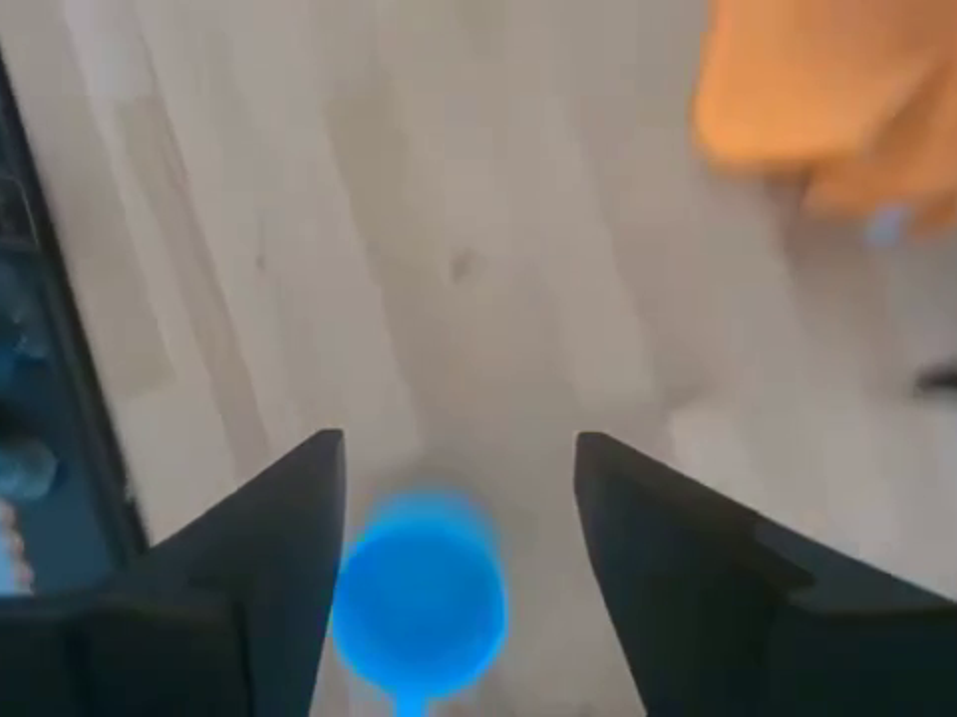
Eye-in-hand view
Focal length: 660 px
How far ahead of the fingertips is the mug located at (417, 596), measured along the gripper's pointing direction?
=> ~17 cm.
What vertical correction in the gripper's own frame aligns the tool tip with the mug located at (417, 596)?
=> 17 cm down.
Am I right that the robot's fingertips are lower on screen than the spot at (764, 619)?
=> No.
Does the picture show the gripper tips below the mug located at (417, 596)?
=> No.
